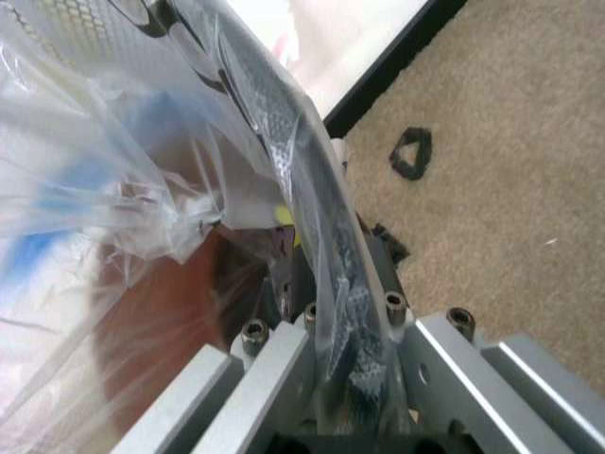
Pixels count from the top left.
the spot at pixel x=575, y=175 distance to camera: 34.0 cm.
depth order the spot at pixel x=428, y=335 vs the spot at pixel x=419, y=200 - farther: The spot at pixel x=419, y=200.
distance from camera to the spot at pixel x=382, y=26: 45.8 cm.
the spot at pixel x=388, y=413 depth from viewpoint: 8.5 cm.
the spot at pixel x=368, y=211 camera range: 48.0 cm.
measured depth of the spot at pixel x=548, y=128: 36.8 cm.
